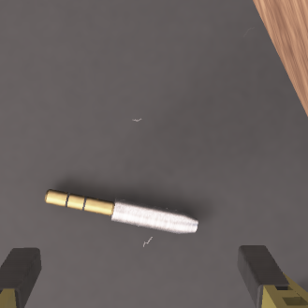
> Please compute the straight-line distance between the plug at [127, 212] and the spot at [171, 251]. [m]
0.034 meters
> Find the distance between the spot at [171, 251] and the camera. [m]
0.182 meters
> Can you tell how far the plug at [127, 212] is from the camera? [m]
0.165 meters
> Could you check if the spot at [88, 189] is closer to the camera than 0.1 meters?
No
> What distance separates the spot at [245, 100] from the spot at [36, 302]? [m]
0.137 meters
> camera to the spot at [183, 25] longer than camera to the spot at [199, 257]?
No
